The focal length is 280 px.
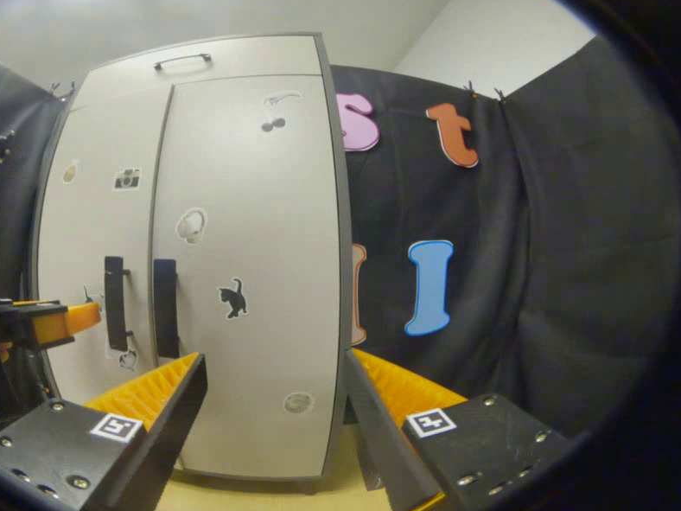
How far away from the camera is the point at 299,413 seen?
36.3cm

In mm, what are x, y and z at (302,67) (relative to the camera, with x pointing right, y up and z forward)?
(-44, 401, 402)

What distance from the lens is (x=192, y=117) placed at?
0.36 m

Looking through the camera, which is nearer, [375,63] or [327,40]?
[327,40]

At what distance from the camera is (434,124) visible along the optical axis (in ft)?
2.57

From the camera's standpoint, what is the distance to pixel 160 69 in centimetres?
34.2

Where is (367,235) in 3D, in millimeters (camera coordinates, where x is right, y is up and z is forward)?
(80, 63, 788)

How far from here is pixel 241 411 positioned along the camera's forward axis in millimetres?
346

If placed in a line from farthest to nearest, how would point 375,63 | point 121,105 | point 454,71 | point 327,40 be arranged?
point 375,63 → point 327,40 → point 454,71 → point 121,105

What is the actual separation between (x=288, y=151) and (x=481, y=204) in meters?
0.67

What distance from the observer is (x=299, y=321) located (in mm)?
375

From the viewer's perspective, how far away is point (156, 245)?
0.34m

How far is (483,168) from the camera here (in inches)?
30.71

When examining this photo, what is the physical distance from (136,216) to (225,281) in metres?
0.18

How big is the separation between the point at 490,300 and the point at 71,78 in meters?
1.73

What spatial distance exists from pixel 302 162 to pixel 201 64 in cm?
33.2

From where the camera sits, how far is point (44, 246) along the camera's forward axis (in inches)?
10.57

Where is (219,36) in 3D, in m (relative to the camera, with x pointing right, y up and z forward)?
(-0.220, 0.547, 0.373)

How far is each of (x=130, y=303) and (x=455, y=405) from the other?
1.380ft

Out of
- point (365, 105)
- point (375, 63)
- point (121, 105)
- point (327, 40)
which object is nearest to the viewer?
point (121, 105)

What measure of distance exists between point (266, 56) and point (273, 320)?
1.789ft

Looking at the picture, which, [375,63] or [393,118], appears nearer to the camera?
[393,118]

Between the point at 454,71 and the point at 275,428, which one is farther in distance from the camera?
the point at 454,71
